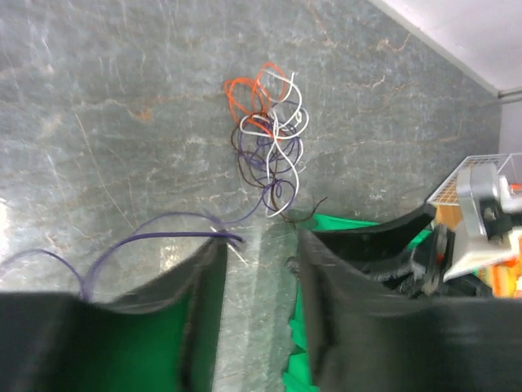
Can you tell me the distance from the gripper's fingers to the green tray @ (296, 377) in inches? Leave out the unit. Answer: 12.9
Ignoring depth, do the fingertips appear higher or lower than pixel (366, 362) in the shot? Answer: higher
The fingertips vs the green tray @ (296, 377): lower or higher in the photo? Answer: higher
